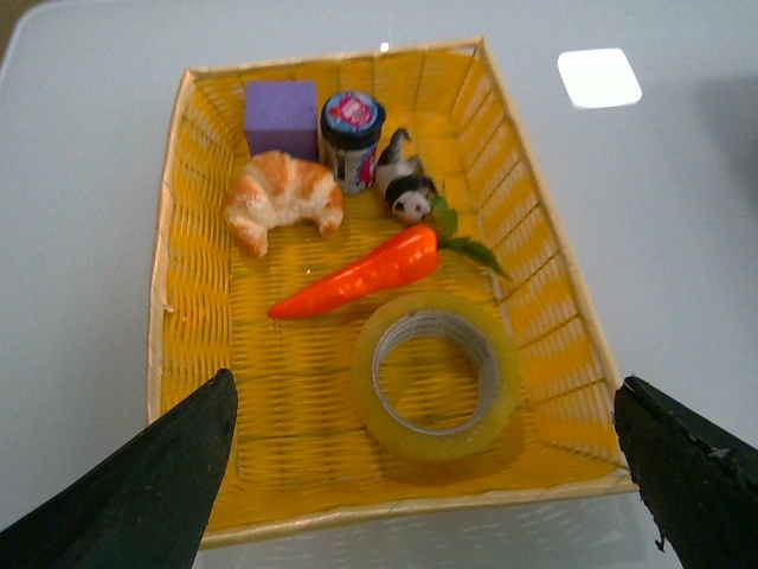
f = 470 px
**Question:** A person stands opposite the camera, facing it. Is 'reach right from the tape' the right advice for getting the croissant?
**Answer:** yes

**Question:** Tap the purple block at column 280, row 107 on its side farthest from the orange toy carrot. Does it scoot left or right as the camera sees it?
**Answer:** right

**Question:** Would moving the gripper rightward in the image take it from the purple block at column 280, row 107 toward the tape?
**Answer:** yes

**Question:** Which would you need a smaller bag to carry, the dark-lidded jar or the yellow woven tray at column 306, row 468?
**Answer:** the dark-lidded jar

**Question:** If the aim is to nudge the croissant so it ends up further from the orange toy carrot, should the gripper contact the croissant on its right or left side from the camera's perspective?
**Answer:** right

